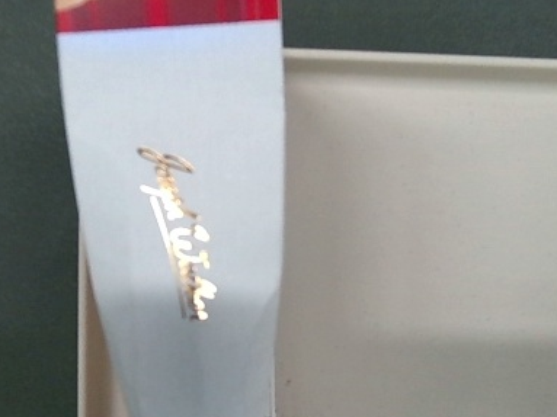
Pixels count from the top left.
<question>Where in the image can you see any box?</question>
<answer>(175,239)</answer>
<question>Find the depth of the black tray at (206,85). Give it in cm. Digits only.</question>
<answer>Can't see any black tray.</answer>
